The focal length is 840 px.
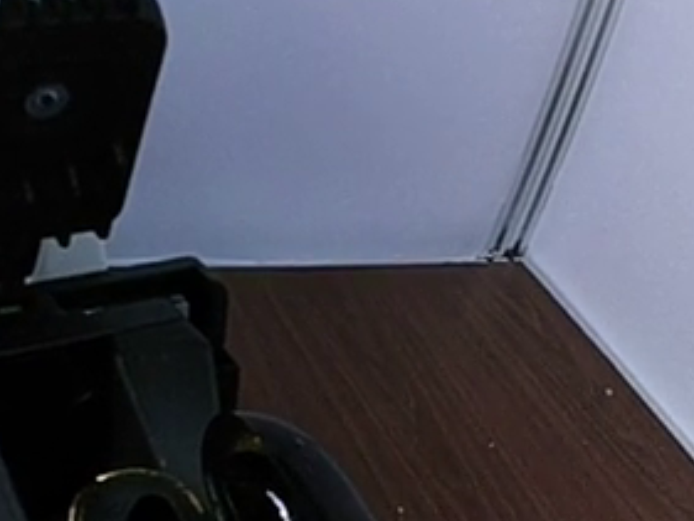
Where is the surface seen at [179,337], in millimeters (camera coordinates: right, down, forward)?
(-33, 15, 162)

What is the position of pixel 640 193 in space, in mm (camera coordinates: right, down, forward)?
(283, -59, 771)

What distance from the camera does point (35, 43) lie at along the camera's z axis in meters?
0.107

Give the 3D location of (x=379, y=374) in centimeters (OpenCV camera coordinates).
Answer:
(2.6, 8.9, 65.8)

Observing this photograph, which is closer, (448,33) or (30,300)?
(30,300)

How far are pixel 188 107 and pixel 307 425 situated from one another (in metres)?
0.285

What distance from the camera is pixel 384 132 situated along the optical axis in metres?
0.786

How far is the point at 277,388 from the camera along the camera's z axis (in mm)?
612

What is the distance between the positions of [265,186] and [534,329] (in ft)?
0.936

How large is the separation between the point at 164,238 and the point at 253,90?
16.2 centimetres

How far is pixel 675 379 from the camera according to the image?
28.81 inches

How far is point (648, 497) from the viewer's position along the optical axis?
0.616m

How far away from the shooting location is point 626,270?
0.792m

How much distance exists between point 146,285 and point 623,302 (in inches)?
27.14

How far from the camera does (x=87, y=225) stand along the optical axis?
0.140m

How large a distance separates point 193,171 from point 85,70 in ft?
2.041

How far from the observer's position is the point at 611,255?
80.8 centimetres

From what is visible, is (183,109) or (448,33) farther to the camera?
(448,33)

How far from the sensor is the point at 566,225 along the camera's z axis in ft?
2.838

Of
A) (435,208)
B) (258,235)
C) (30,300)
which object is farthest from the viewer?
(435,208)

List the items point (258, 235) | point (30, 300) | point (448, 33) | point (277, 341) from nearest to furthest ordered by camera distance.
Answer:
point (30, 300)
point (277, 341)
point (448, 33)
point (258, 235)

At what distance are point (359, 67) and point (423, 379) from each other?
0.912 ft
